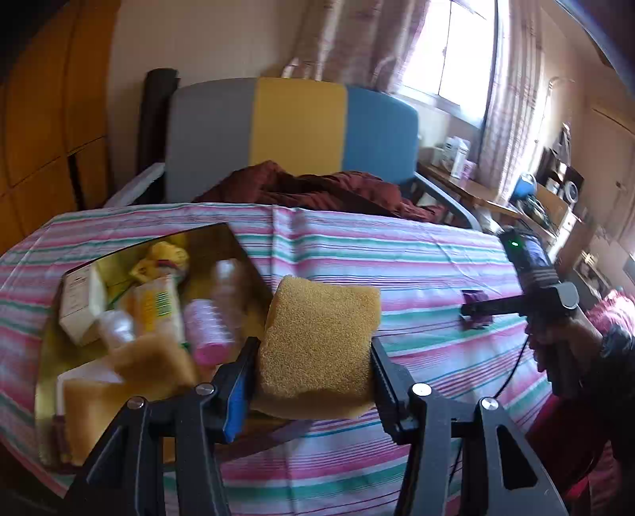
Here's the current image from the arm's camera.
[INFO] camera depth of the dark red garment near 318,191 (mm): 611
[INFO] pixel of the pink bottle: 208,330
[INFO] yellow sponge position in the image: 318,337
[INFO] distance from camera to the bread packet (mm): no bread packet in view
